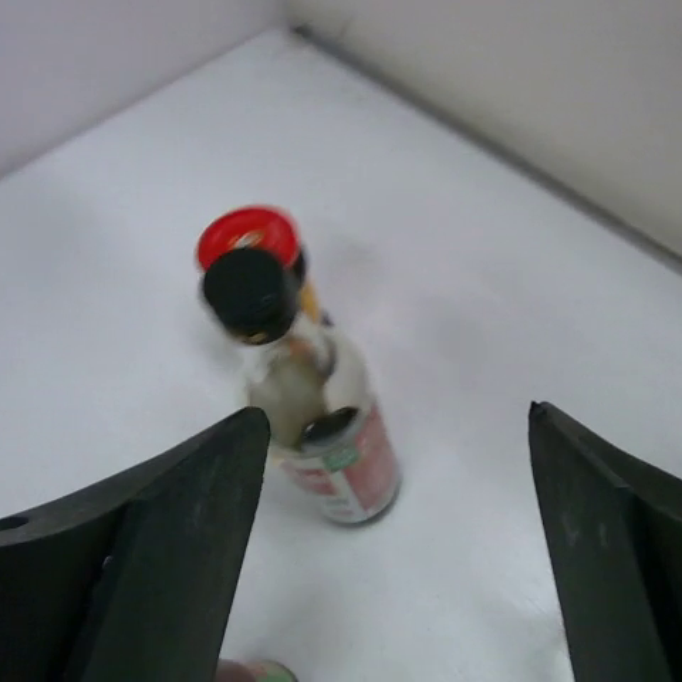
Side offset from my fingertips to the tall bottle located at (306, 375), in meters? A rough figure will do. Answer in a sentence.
The left-right offset of the tall bottle located at (306, 375) with respect to the end effector is 0.04 m to the left.
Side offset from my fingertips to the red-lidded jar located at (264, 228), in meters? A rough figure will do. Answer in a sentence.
The left-right offset of the red-lidded jar located at (264, 228) with respect to the end effector is 0.09 m to the left.
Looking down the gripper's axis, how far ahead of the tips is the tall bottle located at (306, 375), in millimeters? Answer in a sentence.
To be level with the tall bottle located at (306, 375), the gripper must still advance 65 mm.
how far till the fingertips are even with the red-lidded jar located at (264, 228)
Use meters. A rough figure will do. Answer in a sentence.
Looking down the gripper's axis, the fingertips are behind the red-lidded jar located at (264, 228) by 0.21 m.
